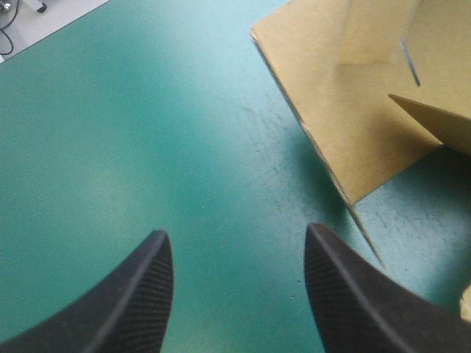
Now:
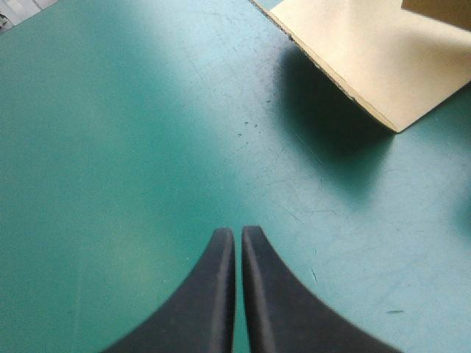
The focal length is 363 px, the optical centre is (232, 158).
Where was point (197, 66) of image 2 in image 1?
[233, 184]
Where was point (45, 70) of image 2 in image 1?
[49, 153]
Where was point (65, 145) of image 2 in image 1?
[94, 270]
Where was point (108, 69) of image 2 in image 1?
[127, 167]
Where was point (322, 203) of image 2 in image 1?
out of view
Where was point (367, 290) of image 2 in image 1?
out of view
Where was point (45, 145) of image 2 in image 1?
[72, 267]
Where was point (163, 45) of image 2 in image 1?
[189, 143]
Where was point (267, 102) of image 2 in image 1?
hidden
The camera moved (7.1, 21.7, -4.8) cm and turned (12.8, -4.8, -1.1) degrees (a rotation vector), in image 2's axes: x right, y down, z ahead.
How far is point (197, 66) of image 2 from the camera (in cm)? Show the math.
Match in image 1: (233, 184)
Lens distortion: small
Corrected for the turn = (233, 184) rotated by (-12.8, 4.8, 1.1) degrees = (263, 269)
Shift in y = 269 − 66 = 203 px
Pixels from centre = 269 − 158 = 111 px
Depth = (focal length × move down − pixels from centre × move ahead) / shift = (363 × 21.7 − 111 × (-4.8)) / 203 = (7877.1 − (-532.8)) / 203 = 8409.9 / 203 = 41.4 cm
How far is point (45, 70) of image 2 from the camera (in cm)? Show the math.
Match in image 1: (49, 153)
Lens distortion: small
Corrected for the turn = (49, 153) rotated by (-12.8, 4.8, 1.1) degrees = (82, 231)
Shift in y = 231 − 70 = 161 px
Pixels from centre = 231 − 158 = 73 px
Depth = (focal length × move down − pixels from centre × move ahead) / shift = (363 × 21.7 − 73 × (-4.8)) / 161 = (7877.1 − (-350.4)) / 161 = 8227.5 / 161 = 51.1 cm
